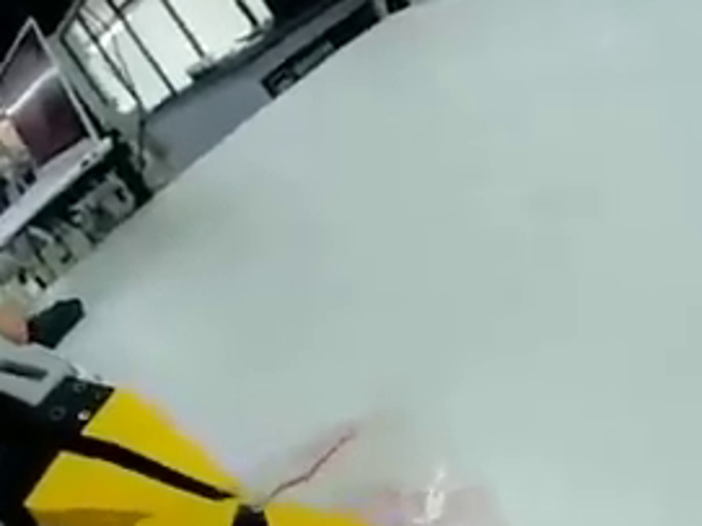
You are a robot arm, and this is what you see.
does the camera sit more than 300 mm from the spot at (249, 172)
Return JSON.

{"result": true}

does the camera sit more than 300 mm from the spot at (643, 472)
Return JSON.

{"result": false}

does the camera sit more than 70 mm from the spot at (128, 472)
Return JSON.

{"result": true}

